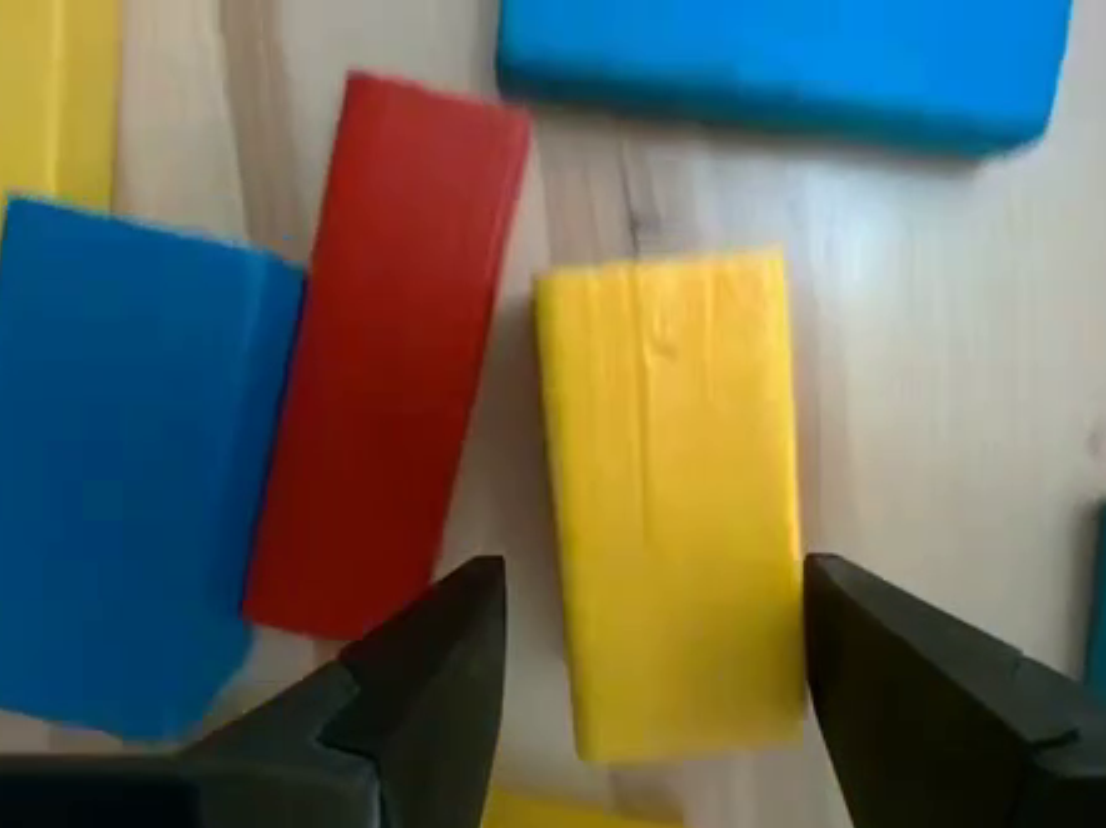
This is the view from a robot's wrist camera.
Query: Compared with 0.01 m, is the red block seen at 384,346 wider? Write 1 for yes and 0 for no.
Result: 1
Query: Is the yellow block seen at 669,496 on the right-hand or left-hand side of the red block seen at 384,346 in this picture?
Result: right
Query: If the yellow block seen at 669,496 were picked up and set down at the blue block seen at 101,469, which way would it have moved across the image: left or right?
Result: left
Query: For moving the red block seen at 384,346 to the yellow block seen at 669,496, state the direction in the image: up or down.
Result: down
